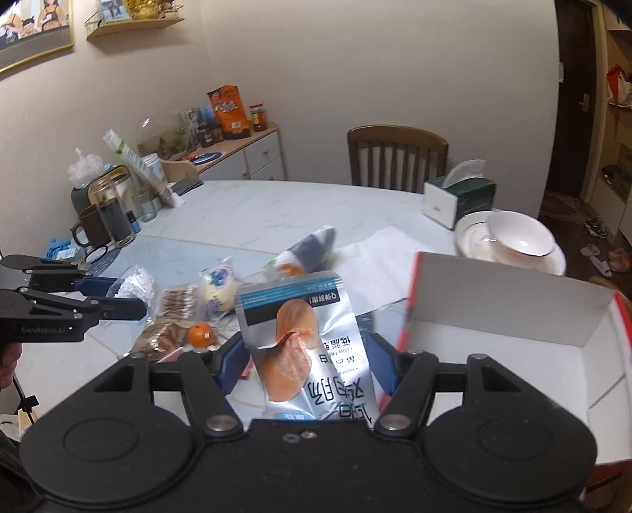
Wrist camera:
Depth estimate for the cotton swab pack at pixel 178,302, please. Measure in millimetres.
approximately 401 millimetres

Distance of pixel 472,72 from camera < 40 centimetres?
no

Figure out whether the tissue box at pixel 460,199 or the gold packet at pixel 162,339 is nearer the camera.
the gold packet

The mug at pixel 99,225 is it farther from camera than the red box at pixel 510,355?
yes

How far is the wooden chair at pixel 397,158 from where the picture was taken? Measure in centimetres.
approximately 120.8 centimetres

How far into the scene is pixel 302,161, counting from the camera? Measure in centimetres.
approximately 141.2 centimetres

